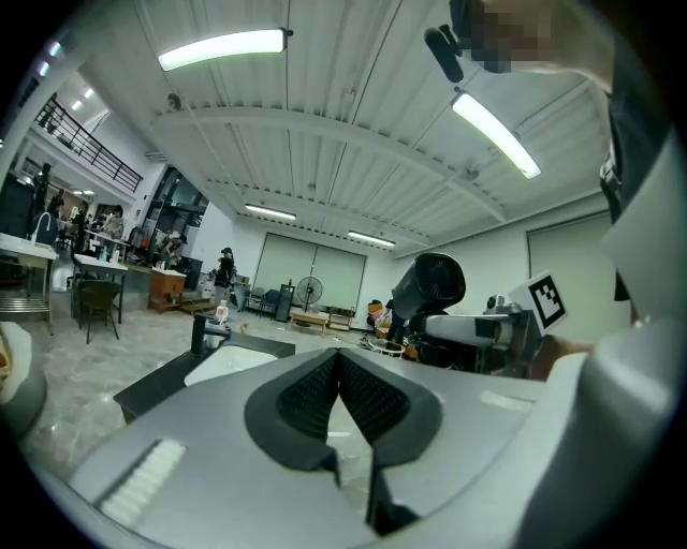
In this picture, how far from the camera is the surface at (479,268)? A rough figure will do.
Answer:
265 cm
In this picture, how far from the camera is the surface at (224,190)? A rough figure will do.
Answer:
301 cm
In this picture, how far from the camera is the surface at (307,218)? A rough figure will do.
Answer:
414 cm
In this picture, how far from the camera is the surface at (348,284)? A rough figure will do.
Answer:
491 cm
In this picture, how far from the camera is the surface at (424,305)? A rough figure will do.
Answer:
18 cm
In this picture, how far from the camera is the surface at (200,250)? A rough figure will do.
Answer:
409 cm
